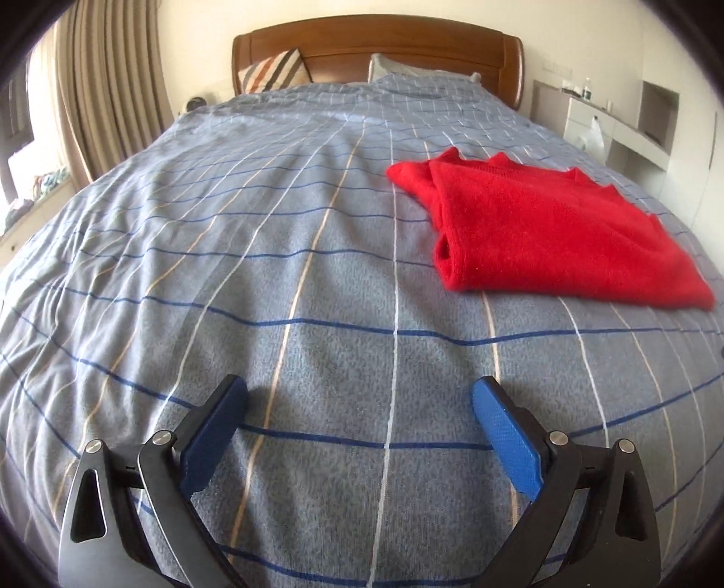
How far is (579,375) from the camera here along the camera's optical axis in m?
0.095

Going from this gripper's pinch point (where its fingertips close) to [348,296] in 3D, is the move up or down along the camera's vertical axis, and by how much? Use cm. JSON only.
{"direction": "up", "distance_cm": 3.6}

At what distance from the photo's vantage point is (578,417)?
0.268 feet

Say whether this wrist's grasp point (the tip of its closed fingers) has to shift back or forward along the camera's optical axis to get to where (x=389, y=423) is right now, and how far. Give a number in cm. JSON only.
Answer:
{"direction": "back", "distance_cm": 4.0}

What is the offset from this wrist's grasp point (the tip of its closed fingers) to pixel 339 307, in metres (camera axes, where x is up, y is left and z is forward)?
(0.031, 0.009, 0.000)

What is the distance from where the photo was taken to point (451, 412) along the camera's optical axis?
0.299 ft

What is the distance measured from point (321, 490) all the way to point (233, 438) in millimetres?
38

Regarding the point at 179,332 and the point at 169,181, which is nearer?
the point at 179,332

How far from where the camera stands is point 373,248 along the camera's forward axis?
0.164 m

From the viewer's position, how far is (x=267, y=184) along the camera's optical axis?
0.239m

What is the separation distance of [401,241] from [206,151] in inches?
16.86

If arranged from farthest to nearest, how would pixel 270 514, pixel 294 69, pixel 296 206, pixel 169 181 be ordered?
pixel 294 69 → pixel 169 181 → pixel 296 206 → pixel 270 514

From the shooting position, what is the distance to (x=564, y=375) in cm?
9.7

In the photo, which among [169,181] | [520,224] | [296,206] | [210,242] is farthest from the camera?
[169,181]

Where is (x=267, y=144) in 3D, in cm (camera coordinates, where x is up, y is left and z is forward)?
(24.5, 14.4, 37.8)

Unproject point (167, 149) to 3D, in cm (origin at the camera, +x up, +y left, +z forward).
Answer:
(38.2, 48.8, 51.4)

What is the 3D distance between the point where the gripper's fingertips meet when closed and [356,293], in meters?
0.038

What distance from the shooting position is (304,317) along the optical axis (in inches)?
4.99

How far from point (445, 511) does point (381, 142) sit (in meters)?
0.411

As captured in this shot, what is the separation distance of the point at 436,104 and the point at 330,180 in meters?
0.852

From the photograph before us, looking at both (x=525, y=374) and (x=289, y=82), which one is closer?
(x=525, y=374)

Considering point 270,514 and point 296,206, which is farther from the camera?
point 296,206

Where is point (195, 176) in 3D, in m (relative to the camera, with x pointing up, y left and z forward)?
(0.157, 0.209, 0.289)

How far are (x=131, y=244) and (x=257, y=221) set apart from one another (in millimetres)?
132

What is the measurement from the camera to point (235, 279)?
0.484 ft

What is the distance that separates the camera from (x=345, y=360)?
110 millimetres

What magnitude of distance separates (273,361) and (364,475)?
0.192 feet
